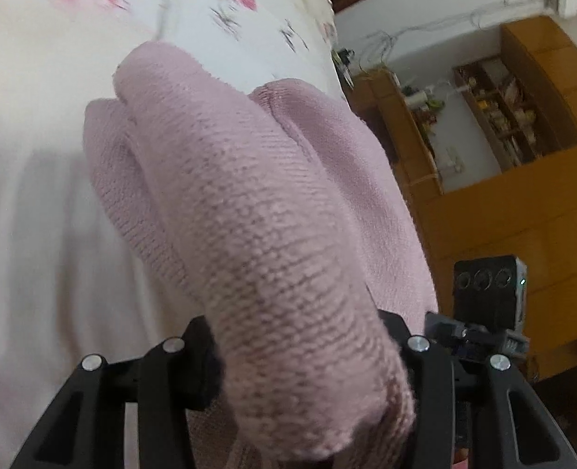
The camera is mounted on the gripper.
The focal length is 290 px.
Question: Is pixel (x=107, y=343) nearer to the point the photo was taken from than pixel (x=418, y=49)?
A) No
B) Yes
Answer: B)

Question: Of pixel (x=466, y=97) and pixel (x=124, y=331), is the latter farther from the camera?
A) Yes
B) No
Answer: B)

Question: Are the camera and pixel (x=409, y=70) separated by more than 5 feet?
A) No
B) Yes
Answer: B)

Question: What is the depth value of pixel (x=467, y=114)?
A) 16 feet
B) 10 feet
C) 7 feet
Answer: C)

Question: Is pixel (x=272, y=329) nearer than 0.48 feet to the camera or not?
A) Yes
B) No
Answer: A)

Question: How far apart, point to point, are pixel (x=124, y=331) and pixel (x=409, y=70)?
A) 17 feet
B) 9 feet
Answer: B)

